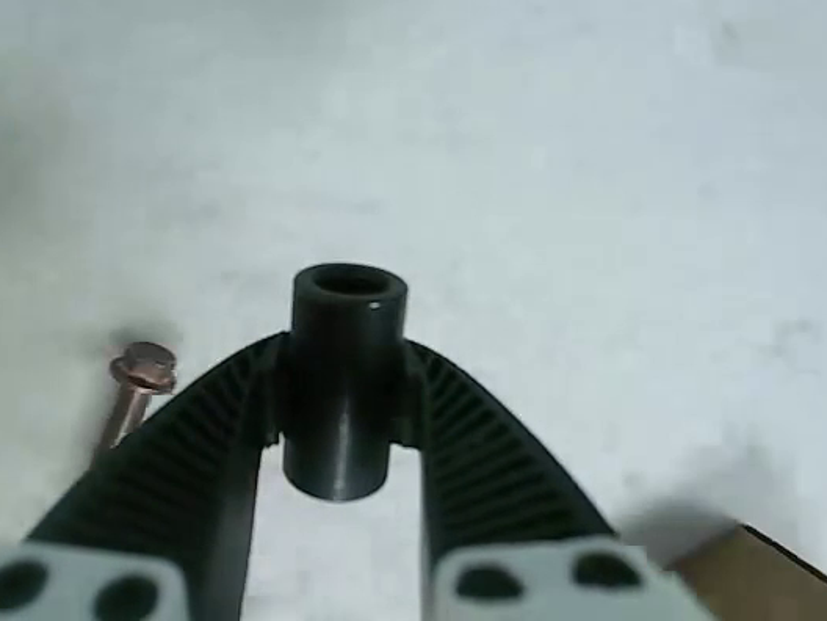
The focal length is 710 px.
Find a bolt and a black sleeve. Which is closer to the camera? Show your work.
Bolt: pixel (130, 394), depth ≈ 21.6 cm
Black sleeve: pixel (346, 300), depth ≈ 11.7 cm
Compare the depths: 11.7 < 21.6
Answer: black sleeve
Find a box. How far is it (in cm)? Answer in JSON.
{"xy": [772, 579], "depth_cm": 24.2}
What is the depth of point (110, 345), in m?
0.222
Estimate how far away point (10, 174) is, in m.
0.212
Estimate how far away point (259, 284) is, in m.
0.230
